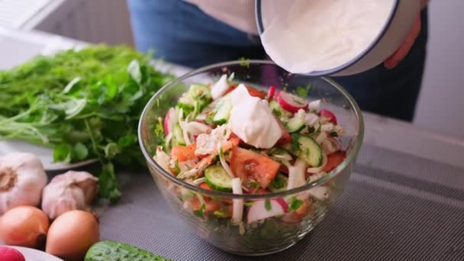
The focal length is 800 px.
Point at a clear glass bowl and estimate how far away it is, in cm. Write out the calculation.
Pixel: (308, 193)
Edge pixels: (153, 176), (359, 149)
Apparent span = sqrt((359 - 153)^2 + (176 - 149)^2) = 208 px
Physical span ≈ 21.3 cm
Depth = focal length * physical span / apparent span = 800 * 21.3 / 208 = 81.9 cm
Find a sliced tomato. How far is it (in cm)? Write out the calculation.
Pixel: (252, 166)
Edge pixels: (230, 156), (275, 175)
Apparent span = sqrt((275 - 230)^2 + (175 - 156)^2) = 49 px
Physical span ≈ 4.8 cm
Depth = focal length * physical span / apparent span = 800 * 4.8 / 49 = 78.4 cm
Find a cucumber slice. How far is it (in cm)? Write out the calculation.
Pixel: (305, 149)
Edge pixels: (291, 138), (321, 161)
Apparent span = sqrt((321 - 291)^2 + (161 - 138)^2) = 38 px
Physical span ≈ 3.8 cm
Depth = focal length * physical span / apparent span = 800 * 3.8 / 38 = 80.0 cm
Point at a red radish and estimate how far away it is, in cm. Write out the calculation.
Pixel: (264, 212)
Edge pixels: (246, 216), (287, 204)
Apparent span = sqrt((287 - 246)^2 + (216 - 204)^2) = 43 px
Physical span ≈ 4.0 cm
Depth = focal length * physical span / apparent span = 800 * 4.0 / 43 = 74.4 cm
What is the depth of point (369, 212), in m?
0.904
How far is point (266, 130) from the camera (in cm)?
79.3
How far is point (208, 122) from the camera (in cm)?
86.5
